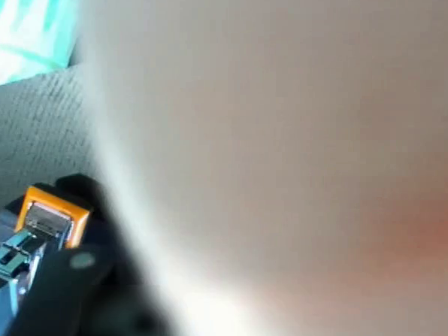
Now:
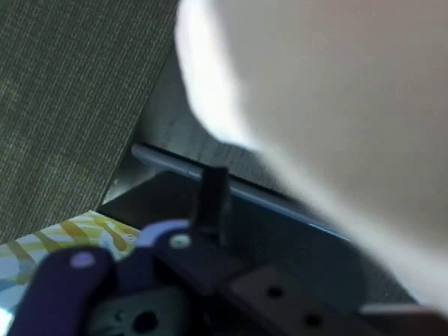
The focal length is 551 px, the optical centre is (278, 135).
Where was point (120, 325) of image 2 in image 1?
on the gripper
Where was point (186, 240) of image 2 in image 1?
on the gripper
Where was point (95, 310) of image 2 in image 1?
on the gripper
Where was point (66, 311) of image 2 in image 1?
on the gripper
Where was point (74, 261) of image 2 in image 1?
on the gripper
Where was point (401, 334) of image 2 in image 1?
on the gripper
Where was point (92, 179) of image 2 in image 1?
out of view
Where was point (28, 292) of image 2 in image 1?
on the gripper
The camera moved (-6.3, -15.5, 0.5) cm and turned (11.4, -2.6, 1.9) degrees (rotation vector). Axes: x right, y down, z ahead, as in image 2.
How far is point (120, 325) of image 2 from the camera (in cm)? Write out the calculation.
Same point in image 1: it moves with the camera, so can't triangulate
Depth ≈ 11.1 cm
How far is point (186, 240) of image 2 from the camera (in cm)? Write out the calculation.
Same point in image 1: it moves with the camera, so can't triangulate
Depth ≈ 11.5 cm
